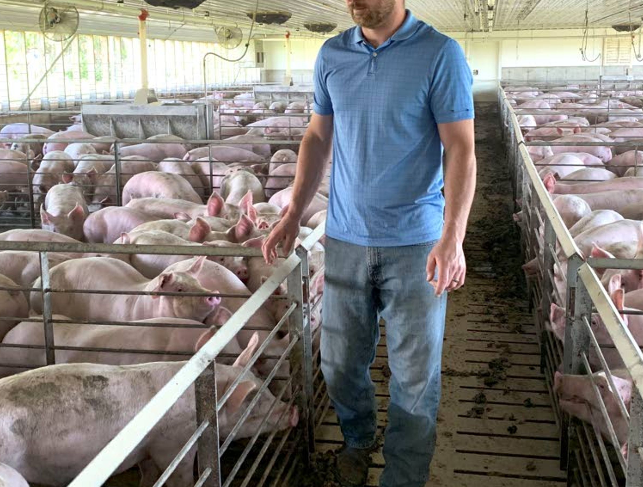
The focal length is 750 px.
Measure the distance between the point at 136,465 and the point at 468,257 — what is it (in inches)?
172

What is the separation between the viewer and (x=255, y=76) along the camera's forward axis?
35.9 metres

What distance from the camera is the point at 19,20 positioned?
16.9m

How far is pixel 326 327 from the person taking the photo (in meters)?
2.95

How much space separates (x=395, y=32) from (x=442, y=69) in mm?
226

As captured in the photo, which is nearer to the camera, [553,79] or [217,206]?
[217,206]

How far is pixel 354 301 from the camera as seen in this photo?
2.82m

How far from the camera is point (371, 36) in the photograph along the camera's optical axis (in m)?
2.62

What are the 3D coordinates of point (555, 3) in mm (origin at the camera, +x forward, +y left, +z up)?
(18073, -5802, 5929)

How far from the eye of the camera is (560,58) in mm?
32630

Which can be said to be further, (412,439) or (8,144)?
(8,144)

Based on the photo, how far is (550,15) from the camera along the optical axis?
72.8 ft

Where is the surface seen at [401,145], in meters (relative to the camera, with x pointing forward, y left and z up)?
(2.58, -0.28, 0.34)

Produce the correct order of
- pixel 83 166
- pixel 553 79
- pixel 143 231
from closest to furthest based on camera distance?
pixel 143 231 < pixel 83 166 < pixel 553 79

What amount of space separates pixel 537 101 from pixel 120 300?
1263 centimetres

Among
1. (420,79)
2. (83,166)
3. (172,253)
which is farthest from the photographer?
(83,166)

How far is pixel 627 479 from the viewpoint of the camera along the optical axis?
204 centimetres

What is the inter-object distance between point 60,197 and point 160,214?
1456 millimetres

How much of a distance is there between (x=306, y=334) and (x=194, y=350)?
1.86 feet

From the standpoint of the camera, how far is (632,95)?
713 inches

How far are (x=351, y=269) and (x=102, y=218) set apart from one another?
4.17 meters

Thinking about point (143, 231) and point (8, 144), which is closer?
point (143, 231)

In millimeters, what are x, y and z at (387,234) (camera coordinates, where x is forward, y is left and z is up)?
(2653, -233, 33)
